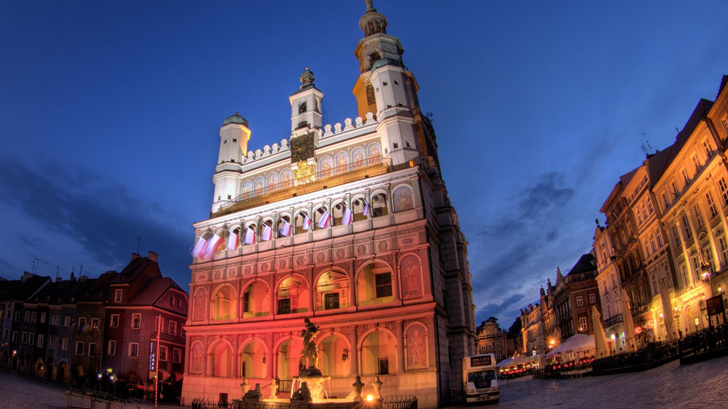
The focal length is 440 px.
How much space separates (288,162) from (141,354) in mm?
25160

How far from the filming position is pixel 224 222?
1536 inches

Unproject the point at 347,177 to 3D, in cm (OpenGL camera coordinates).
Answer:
(-167, 238, -3757)

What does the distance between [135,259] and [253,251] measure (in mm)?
22615

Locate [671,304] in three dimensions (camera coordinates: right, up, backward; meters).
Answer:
(26.25, -8.70, -41.77)

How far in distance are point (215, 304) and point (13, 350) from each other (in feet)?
110

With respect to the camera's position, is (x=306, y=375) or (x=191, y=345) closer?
(x=306, y=375)

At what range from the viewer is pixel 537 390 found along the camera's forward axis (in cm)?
3149

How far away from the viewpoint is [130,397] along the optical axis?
34832 millimetres

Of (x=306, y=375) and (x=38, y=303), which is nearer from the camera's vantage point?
(x=306, y=375)

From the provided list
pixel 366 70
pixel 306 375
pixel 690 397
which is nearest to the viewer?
pixel 690 397

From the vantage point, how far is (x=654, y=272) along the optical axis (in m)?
46.0

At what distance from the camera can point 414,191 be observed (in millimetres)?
33668

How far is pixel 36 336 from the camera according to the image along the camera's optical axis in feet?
155

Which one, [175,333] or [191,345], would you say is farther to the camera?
[175,333]

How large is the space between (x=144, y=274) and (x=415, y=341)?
3319 cm

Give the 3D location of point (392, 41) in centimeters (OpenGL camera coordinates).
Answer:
(268, 1744, -4744)

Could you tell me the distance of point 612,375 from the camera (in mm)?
31370

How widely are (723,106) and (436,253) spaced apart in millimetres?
21460

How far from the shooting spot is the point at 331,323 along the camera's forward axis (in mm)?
32044

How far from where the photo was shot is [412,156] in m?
36.7

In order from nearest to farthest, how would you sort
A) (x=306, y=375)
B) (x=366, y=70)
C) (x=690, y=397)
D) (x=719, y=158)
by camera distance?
1. (x=690, y=397)
2. (x=306, y=375)
3. (x=719, y=158)
4. (x=366, y=70)

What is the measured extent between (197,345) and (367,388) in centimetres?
2055
